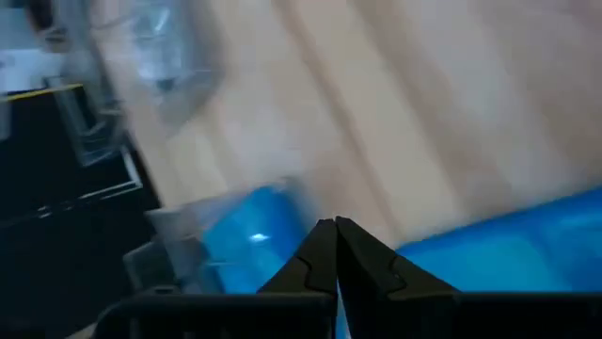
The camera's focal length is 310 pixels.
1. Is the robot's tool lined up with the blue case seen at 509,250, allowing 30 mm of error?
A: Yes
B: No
B
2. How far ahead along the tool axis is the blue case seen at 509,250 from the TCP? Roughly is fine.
11 mm
